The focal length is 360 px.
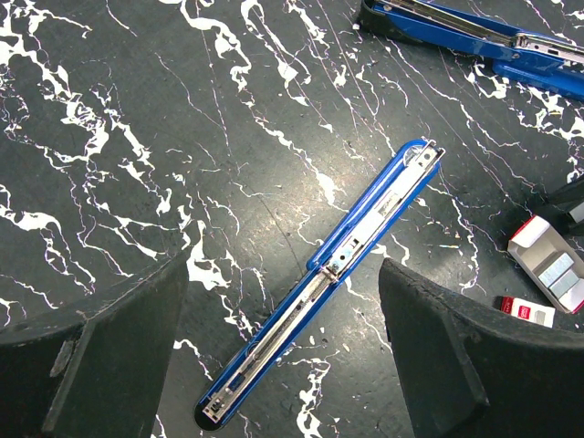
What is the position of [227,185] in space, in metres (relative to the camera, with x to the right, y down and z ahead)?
(-0.048, -0.030, 0.301)

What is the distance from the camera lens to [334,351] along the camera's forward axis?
0.29 metres

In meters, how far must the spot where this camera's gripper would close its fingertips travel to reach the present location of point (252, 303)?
0.15

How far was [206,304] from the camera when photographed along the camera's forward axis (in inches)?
11.31

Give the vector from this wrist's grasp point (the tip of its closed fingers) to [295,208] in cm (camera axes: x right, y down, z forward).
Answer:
(1.0, -3.0, 15.4)

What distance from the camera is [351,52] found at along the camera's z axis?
326mm

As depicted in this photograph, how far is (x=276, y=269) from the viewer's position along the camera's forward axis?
0.968ft

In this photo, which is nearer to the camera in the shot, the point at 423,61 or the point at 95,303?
the point at 95,303

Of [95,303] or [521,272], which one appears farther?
[521,272]

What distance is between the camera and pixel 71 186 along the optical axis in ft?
0.95

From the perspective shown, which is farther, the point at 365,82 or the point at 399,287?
the point at 365,82

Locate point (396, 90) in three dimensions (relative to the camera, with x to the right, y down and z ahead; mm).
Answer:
(101, -119, 324)

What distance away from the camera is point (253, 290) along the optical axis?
11.47 inches

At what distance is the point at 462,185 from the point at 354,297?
5.50 inches

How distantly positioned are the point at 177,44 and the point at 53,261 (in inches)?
8.31

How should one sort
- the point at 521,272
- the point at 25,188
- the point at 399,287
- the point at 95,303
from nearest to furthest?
1. the point at 95,303
2. the point at 399,287
3. the point at 25,188
4. the point at 521,272

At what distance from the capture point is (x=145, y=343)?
0.350 ft

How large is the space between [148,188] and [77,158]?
64mm

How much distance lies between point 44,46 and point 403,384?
37.2 centimetres

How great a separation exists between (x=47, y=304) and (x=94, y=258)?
4.9cm

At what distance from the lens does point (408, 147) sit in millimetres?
312

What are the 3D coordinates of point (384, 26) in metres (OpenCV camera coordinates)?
(0.089, -0.175, 0.318)

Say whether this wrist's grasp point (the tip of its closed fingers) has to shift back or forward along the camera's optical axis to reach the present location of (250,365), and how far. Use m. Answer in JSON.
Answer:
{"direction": "forward", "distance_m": 0.108}

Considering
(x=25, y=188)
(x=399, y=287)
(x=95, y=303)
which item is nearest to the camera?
(x=95, y=303)

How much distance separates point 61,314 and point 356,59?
31.7cm

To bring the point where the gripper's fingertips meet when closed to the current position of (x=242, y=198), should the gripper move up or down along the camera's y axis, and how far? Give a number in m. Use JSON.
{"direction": "up", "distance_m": 0.038}

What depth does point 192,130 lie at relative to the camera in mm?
305
